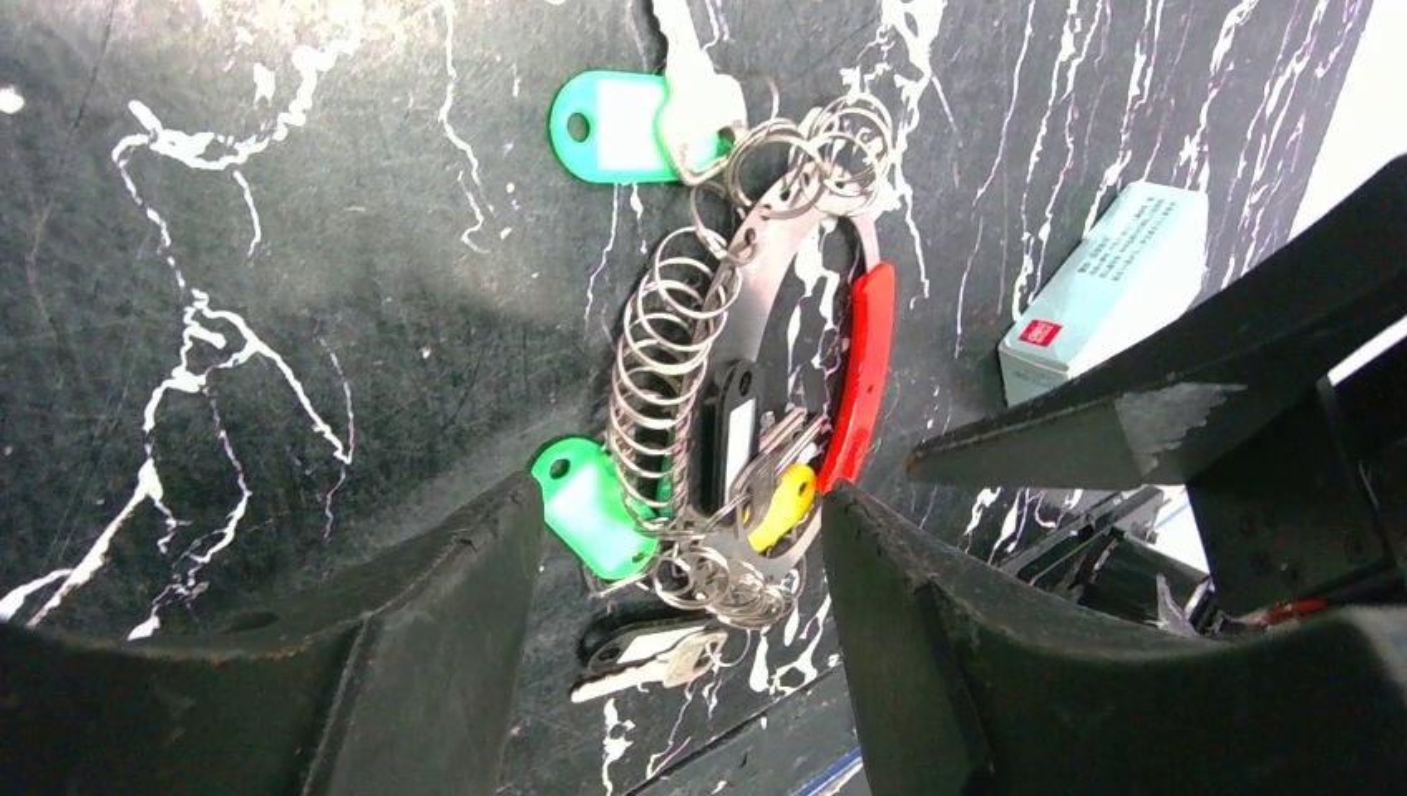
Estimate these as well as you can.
Prompt: Sweeping your eyes across this photo in one direction, from which side, left or right, should you start so that the yellow key @ (793,496) is seen before the green key @ (573,471)?
Response: right

Prompt: If a flashlight at the green key @ (573,471) were aimed straight at the yellow key @ (793,496), which way across the photo would its beam point, left or right?
Response: right

